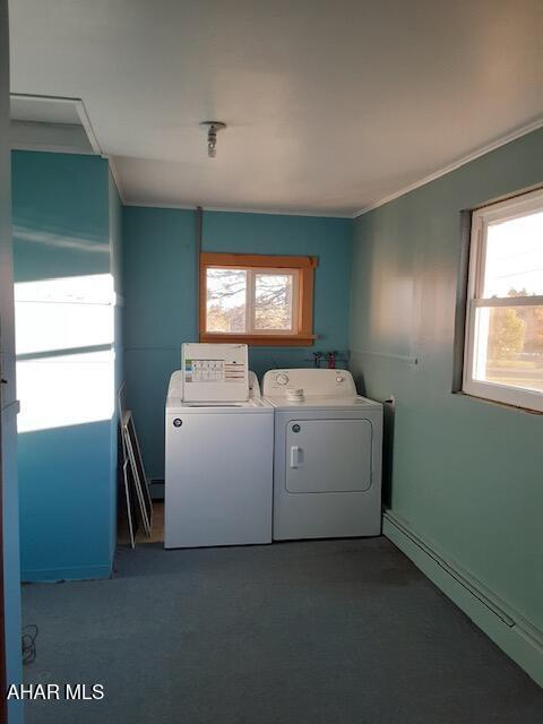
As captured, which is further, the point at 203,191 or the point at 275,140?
the point at 203,191

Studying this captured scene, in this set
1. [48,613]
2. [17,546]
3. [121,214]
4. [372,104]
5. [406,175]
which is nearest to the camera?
[17,546]

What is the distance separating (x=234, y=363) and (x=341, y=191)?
142cm

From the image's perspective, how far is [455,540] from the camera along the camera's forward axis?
116 inches

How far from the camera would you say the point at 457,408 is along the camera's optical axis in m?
2.96

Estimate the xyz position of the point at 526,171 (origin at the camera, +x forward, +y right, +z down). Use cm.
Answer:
(241, 114, -85)

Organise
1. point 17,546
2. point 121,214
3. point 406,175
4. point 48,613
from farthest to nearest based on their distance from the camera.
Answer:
point 121,214, point 406,175, point 48,613, point 17,546

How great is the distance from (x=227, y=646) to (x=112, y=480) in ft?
4.07

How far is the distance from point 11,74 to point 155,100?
1.75ft

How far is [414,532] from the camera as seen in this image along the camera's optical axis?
134 inches

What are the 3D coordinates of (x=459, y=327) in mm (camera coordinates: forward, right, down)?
(2998, 1045, -191)

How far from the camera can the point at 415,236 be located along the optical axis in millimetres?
3469

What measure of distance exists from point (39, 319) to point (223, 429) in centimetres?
130

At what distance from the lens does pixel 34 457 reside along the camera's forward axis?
298cm

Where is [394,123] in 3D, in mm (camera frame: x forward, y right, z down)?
(2438, 554, -1074)

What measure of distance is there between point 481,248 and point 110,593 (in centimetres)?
275

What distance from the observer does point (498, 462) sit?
2594mm

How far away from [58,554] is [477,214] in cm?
299

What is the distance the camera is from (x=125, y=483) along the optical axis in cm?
358

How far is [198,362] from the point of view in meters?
3.75

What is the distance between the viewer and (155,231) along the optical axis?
4.38 metres

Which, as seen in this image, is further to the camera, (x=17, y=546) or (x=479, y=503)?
(x=479, y=503)

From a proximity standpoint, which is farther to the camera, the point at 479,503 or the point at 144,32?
the point at 479,503
